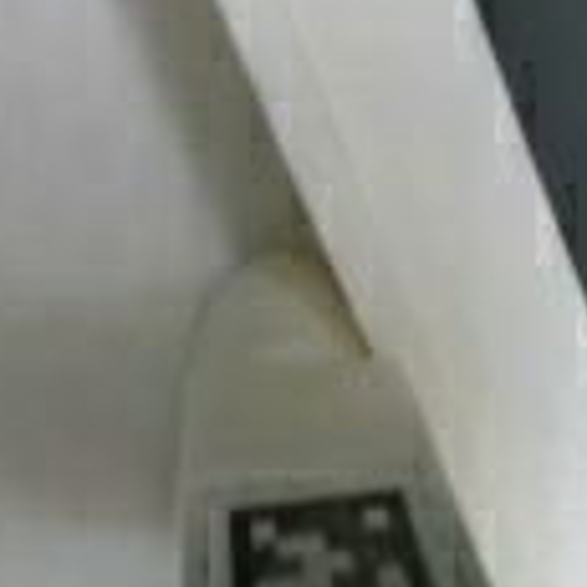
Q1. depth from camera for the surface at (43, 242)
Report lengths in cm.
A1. 13.2 centimeters

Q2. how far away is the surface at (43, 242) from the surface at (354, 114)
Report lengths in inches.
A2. 2.2 inches

